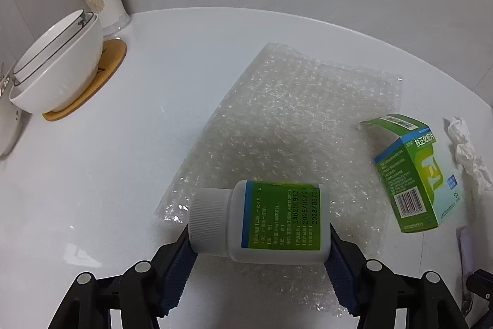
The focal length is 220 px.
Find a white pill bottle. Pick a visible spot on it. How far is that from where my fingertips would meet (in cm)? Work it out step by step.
Where the fingertips would meet: pixel (256, 228), depth ≈ 13.1 cm
White pill bottle: pixel (256, 223), depth ≈ 9.4 cm
Ahead = object depth − fingertip depth = 9.4 − 13.1 = -3.7 cm
Right of the fingertips ≈ 0.0 cm
Down from the fingertips ≈ -1.2 cm
Distance = √(ahead² + right² + down²) = √((-3.7)² + 0.0² + (-1.2)²) = 3.9 cm
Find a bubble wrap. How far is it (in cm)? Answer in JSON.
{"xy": [287, 121], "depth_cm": 19.9}
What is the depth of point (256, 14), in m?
0.291
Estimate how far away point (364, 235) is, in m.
0.155
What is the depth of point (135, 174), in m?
0.178
